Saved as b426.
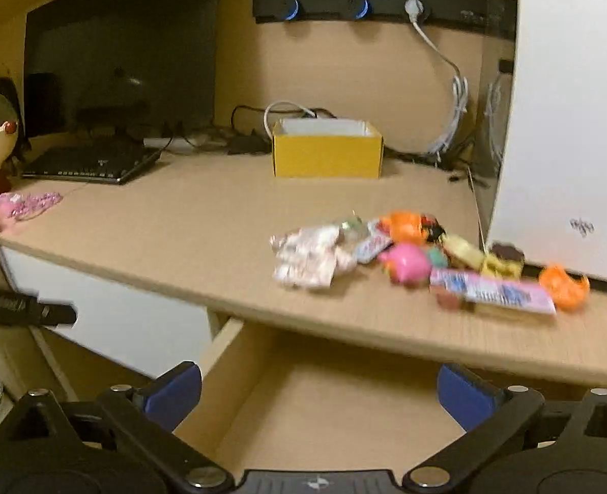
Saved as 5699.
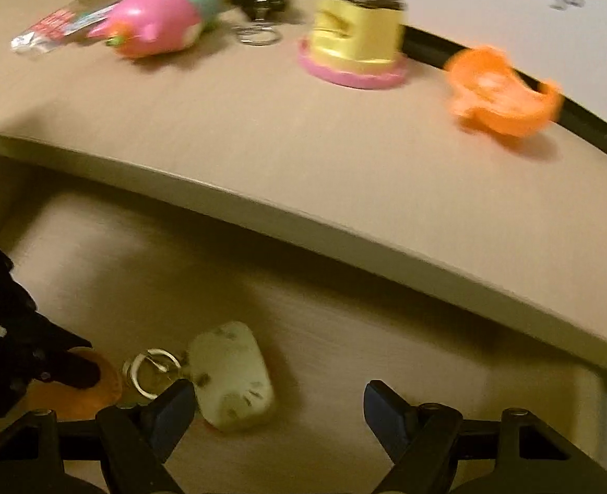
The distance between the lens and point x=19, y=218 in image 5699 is 24.7 cm.
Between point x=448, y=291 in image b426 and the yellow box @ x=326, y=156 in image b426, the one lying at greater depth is the yellow box @ x=326, y=156 in image b426.
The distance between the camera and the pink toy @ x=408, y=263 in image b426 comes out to 34.4 cm.
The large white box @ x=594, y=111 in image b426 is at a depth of 26.2 cm.
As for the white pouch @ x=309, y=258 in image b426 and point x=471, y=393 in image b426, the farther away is the white pouch @ x=309, y=258 in image b426.
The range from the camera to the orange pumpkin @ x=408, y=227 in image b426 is 39.4 cm.
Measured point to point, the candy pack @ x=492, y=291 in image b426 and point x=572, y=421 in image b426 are 26.7 cm apart.
